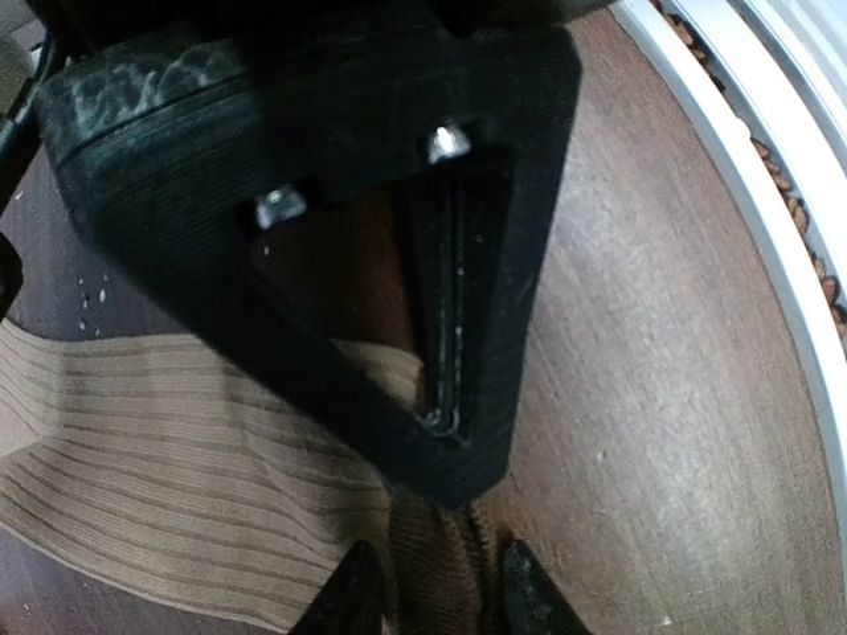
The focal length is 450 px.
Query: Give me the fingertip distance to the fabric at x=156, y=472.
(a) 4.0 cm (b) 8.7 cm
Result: (b)
